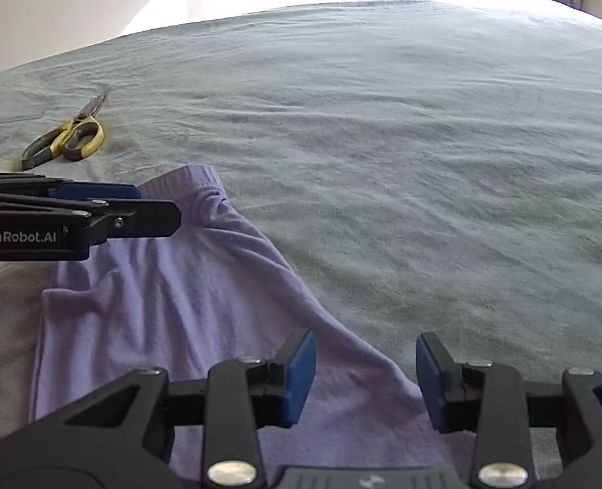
Q: What distance separates the grey bed at pixel (520, 164) from the camera?
A: 34.5 centimetres.
Q: As seen in the photo, which lies farther from the camera: the spot at (300, 361) or the spot at (484, 221)?
A: The spot at (484, 221).
Q: I'm trying to figure out how much farther back the spot at (35, 81) is than the spot at (554, 295). Any idea?
A: 41.2 centimetres.
Q: What's the range from the camera to the purple shirt at pixel (191, 288)?
A: 23.7 centimetres.
Q: The spot at (266, 322) closer than 30 centimetres to the lens?
A: Yes.
Q: closest to cam between the spot at (376, 84) and the spot at (274, 282)?
A: The spot at (274, 282).
Q: I'd like to know the distance between the purple shirt at pixel (191, 288) and the spot at (35, 81).
A: 62.7 centimetres.
